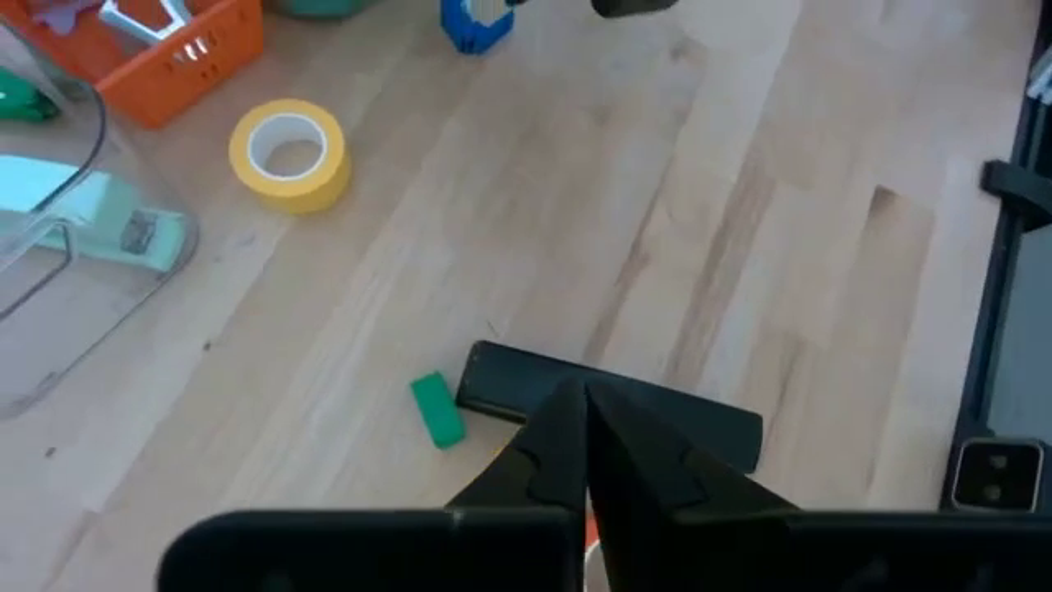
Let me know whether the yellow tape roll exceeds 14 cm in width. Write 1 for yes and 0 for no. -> 0
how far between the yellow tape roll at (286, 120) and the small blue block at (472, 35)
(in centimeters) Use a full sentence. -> From the yellow tape roll at (286, 120) to the small blue block at (472, 35) it is 12.9 cm.
